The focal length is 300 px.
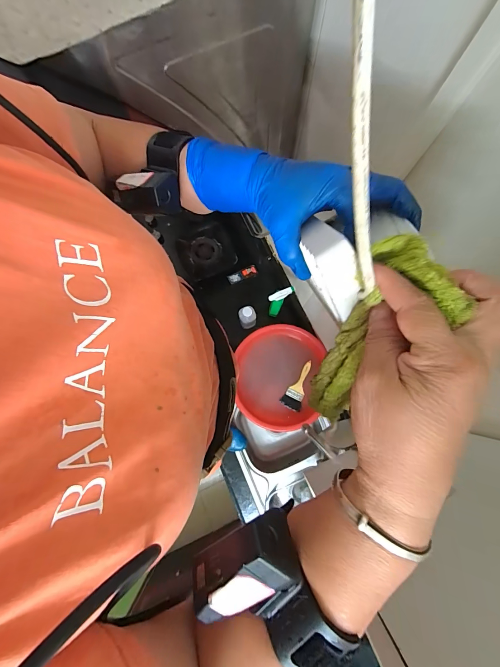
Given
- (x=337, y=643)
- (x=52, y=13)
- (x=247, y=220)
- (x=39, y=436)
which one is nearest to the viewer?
(x=39, y=436)

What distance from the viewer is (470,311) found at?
15.9 cm

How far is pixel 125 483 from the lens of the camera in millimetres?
156

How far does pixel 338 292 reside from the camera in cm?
20.4

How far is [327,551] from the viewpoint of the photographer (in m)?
0.170

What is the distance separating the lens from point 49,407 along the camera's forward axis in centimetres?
14.1

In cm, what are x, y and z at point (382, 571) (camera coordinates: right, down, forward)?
(6.7, 12.0, 15.9)

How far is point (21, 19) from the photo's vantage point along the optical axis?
1.070 feet

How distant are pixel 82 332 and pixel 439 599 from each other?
39.8 centimetres

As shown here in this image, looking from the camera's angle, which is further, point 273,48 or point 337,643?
point 273,48

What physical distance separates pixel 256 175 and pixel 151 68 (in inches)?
11.98

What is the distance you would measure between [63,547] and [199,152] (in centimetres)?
28.4

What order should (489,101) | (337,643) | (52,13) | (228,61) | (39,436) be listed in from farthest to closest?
(228,61) > (52,13) > (489,101) > (337,643) > (39,436)

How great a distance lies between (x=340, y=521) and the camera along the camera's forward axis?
172 mm

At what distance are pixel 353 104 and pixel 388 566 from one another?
0.682ft

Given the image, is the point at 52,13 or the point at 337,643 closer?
the point at 337,643

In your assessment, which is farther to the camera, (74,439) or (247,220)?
(247,220)

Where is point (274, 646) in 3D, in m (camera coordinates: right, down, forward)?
(0.013, 0.168, 0.171)

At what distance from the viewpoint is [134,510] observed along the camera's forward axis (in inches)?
6.04

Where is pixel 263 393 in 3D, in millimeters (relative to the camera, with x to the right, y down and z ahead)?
(54, 235, 1206)

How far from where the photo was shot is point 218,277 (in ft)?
4.196

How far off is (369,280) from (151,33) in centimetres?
43.1

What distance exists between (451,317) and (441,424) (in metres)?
0.057
